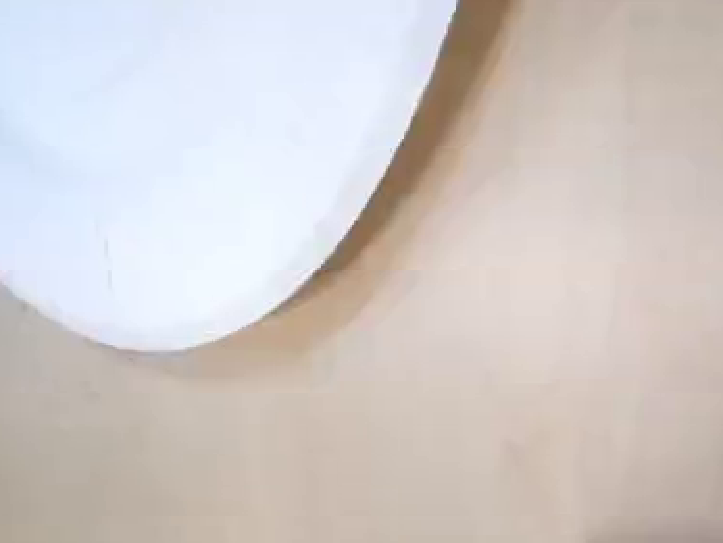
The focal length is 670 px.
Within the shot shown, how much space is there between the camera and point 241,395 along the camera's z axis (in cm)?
14.9

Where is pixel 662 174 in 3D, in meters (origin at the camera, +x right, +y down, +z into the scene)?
(0.040, -0.013, 0.094)

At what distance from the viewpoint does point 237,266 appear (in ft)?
0.431

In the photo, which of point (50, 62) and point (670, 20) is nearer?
point (670, 20)

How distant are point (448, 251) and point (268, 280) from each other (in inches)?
1.39

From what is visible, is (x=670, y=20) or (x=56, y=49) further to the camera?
(x=56, y=49)

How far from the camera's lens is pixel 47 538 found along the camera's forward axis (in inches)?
8.86

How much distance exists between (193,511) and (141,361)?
4.4 centimetres

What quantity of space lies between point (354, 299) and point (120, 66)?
0.213 ft

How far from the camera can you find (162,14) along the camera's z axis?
128 millimetres

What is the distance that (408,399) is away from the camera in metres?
0.126

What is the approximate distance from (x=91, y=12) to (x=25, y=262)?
0.218ft

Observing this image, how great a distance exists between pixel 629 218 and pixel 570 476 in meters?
0.044

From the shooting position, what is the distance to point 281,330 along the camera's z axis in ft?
0.448

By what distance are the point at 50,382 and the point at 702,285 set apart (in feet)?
0.566

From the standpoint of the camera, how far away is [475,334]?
11.5 centimetres

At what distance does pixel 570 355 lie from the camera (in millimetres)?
107

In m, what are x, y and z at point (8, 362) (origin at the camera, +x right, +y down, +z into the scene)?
(-0.109, 0.028, 0.201)

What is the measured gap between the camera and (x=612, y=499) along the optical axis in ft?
0.353

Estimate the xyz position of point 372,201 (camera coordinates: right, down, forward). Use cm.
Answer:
(0.2, -1.2, 11.7)
